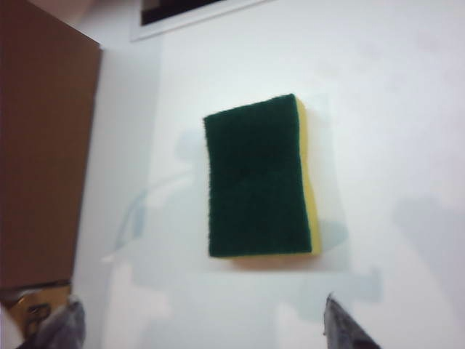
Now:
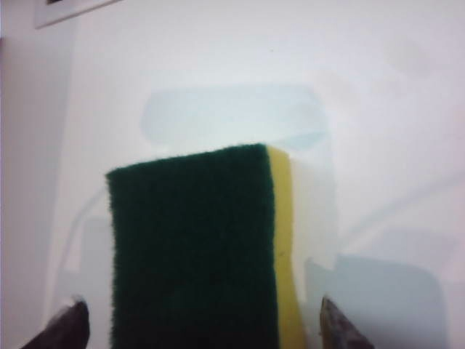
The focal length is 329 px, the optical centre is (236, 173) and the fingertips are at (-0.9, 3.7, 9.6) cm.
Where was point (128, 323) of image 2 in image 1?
[219, 203]
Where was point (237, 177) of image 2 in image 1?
[279, 112]
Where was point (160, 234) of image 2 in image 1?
[236, 148]
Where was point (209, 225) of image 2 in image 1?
[264, 140]
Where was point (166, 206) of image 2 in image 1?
[239, 132]
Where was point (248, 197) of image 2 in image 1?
[285, 122]
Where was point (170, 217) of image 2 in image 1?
[241, 138]
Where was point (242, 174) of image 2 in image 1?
[282, 110]
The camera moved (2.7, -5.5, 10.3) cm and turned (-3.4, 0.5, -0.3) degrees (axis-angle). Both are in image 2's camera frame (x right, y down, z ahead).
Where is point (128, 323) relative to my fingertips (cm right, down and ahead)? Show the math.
Same point in image 1: (219, 203)
Lens distortion: small
With the camera's turn undone = (219, 203) rotated by (3.4, -0.5, 0.3) degrees = (216, 183)
Parallax in y = 183 - 323 = -140 px
Pixels from centre = 183 - 173 = 10 px
Depth = (focal length · move down - pixels from centre · move ahead) / parallax = (329 · (-5.5) - 10 · 10.3) / (-140) = (-1809.5 - 103) / (-140) = -1912.5 / (-140) = 13.7 cm
Right of the camera = (x - centre x) · depth / focal length = (128 - 236) · 13.7 / 329 = -4.5 cm
Down from the camera = (y - centre y) · depth / focal length = (323 - 173) · 13.7 / 329 = 6.2 cm
Offset = (right, down, depth) - fingertips = (-4.5, 6.2, 13.7) - (-0.9, 3.7, 9.6) = (-3.6, 2.5, 4.1) cm
Is that point where the fingertips would close? no
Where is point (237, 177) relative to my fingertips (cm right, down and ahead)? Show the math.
Same point in image 1: (279, 112)
Lens distortion: small
With the camera's turn undone = (279, 112) rotated by (3.4, -0.5, 0.3) degrees = (277, 92)
Parallax in y = 92 - 177 = -85 px
Pixels from centre = 92 - 173 = -81 px
Depth = (focal length · move down - pixels from centre · move ahead) / parallax = (329 · (-5.5) - (-81) · 10.3) / (-85) = (-1809.5 - (-834.3)) / (-85) = -975.2 / (-85) = 11.5 cm
Right of the camera = (x - centre x) · depth / focal length = (237 - 236) · 11.5 / 329 = 0.0 cm
Down from the camera = (y - centre y) · depth / focal length = (177 - 173) · 11.5 / 329 = 0.1 cm
Offset = (right, down, depth) - fingertips = (0.0, 0.1, 11.5) - (-0.9, 3.7, 9.6) = (0.9, -3.6, 1.9) cm
Is that point where the fingertips would close? no
